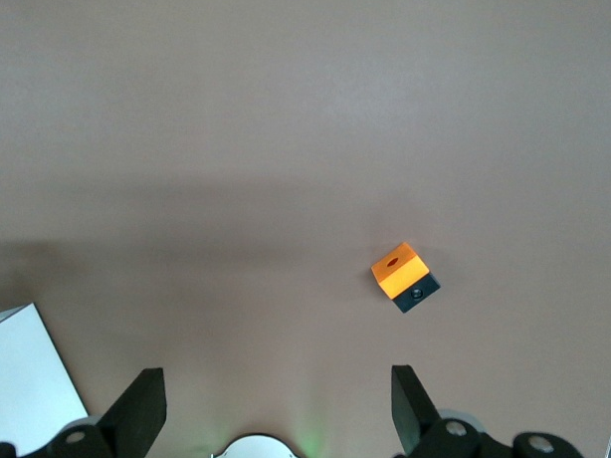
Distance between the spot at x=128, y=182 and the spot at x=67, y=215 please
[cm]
approx. 12.1 centimeters
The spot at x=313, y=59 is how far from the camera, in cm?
approx. 56.8 centimeters
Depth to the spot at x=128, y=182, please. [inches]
approx. 24.1 inches
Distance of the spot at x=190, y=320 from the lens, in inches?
approx. 26.4 inches
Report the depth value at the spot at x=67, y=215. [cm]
approx. 62.5 centimeters
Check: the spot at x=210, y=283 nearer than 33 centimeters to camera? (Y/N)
N
